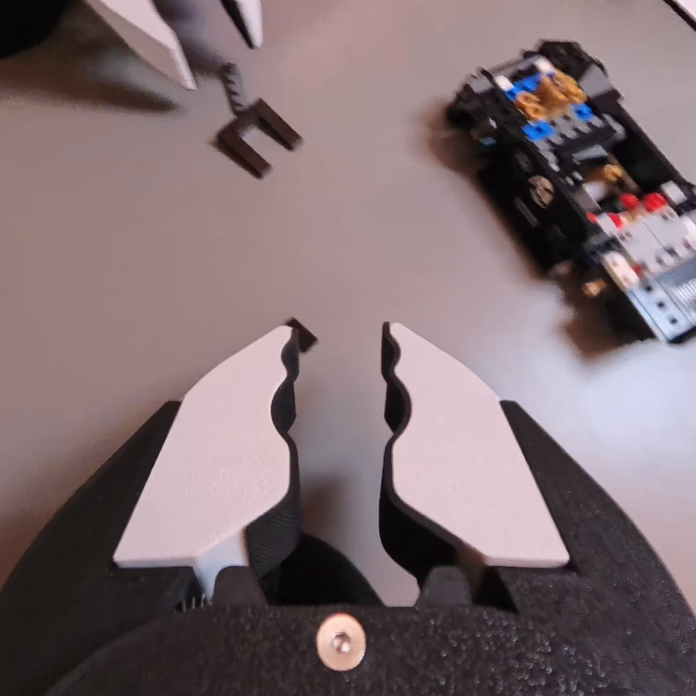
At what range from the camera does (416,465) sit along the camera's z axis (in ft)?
0.255

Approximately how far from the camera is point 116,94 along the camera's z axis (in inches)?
8.66

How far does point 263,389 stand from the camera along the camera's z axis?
0.098 metres

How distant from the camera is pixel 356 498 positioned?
0.167 metres

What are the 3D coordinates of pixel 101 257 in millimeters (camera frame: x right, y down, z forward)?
(-117, -43, 192)

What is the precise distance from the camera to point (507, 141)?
19.6cm

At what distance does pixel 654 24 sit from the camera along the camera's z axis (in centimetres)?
25.7

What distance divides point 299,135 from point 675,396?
0.728 feet

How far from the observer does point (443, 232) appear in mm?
206

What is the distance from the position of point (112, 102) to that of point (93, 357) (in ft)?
0.465

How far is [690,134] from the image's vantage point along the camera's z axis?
23.3 cm

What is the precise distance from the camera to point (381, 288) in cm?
19.5

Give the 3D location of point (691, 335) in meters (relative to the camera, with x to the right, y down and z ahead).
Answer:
(0.133, -0.004, 0.161)

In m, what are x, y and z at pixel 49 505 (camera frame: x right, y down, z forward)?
(-0.120, 0.063, 0.160)
